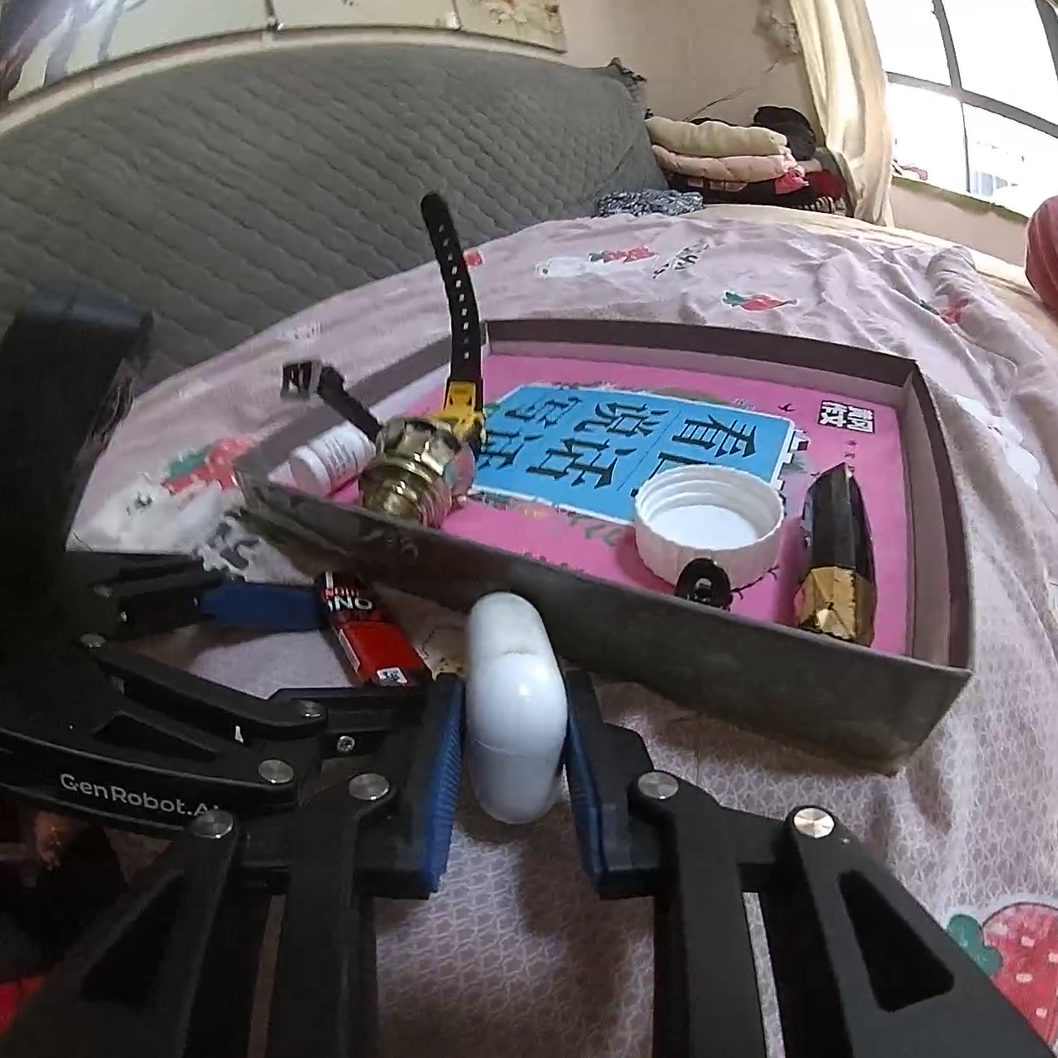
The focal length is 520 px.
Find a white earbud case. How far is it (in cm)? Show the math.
Location: (516, 723)
Edge pixels: (465, 708), (567, 708)
Apparent span = 567 − 465 = 102 px
True span ≈ 2.1 cm
Distance from the camera = focal length × true span / apparent span = 520 × 2.1 / 102 = 10.7 cm
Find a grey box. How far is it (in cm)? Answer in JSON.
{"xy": [688, 639], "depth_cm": 11.6}
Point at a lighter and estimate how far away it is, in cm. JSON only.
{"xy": [373, 643], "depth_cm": 16.3}
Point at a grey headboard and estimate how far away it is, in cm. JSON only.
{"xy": [226, 186], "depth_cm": 54.3}
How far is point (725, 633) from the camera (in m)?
0.108
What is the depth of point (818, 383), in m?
0.250
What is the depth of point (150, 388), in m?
0.554
